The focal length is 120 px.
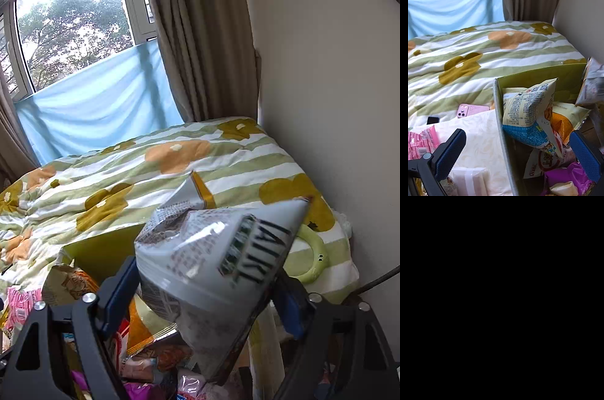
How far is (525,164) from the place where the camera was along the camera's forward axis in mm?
254

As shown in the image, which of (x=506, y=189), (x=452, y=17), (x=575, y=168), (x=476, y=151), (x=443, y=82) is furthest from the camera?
(x=452, y=17)

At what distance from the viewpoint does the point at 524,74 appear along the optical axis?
243 mm

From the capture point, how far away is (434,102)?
1.917 ft

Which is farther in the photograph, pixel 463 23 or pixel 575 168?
pixel 463 23

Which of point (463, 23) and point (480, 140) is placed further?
point (463, 23)

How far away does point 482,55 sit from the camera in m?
0.75

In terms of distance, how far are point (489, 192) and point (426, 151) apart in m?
0.18

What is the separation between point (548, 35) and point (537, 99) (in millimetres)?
956

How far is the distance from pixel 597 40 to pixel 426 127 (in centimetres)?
109.7

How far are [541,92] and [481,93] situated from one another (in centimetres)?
49.2

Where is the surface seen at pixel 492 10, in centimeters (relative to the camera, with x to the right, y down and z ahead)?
(-16.3, -92.1, 104.6)

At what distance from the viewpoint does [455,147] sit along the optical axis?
90 mm

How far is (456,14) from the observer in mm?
961

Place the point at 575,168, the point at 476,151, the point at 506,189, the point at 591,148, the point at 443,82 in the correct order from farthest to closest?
the point at 443,82, the point at 476,151, the point at 506,189, the point at 575,168, the point at 591,148

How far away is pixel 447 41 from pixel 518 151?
3.209 ft

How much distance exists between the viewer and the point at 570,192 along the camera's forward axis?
0.13 meters

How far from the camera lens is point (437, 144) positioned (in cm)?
27.5

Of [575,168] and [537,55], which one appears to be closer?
[575,168]

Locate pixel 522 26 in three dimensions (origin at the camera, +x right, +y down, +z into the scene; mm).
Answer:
(136, -667, 993)

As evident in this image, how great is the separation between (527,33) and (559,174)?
92.8cm

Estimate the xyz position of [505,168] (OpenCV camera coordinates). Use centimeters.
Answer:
(-0.5, 17.2, 26.1)

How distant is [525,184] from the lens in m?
0.23
